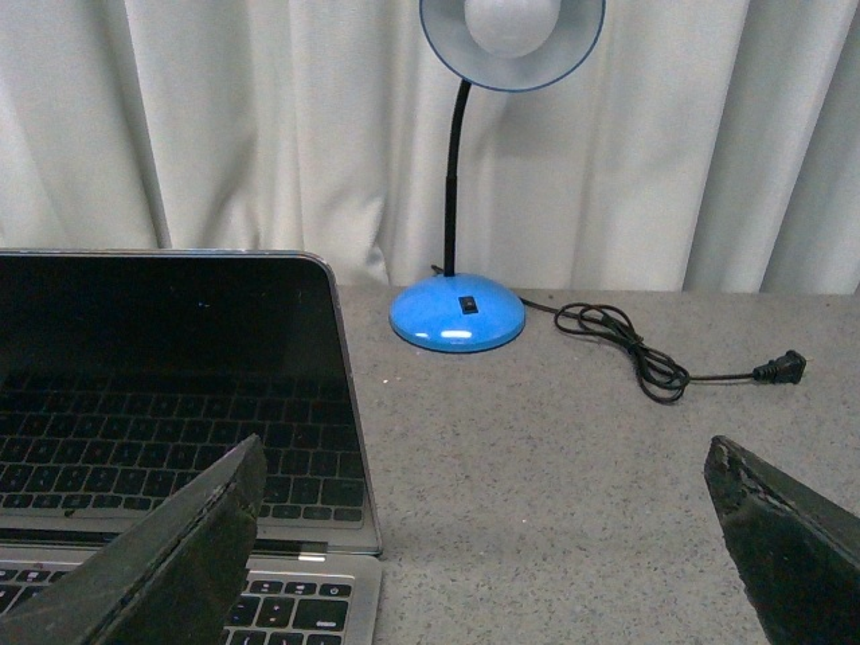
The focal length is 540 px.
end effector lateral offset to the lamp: right: 3.9 cm
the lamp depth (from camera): 35.0 cm
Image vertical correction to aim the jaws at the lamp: up
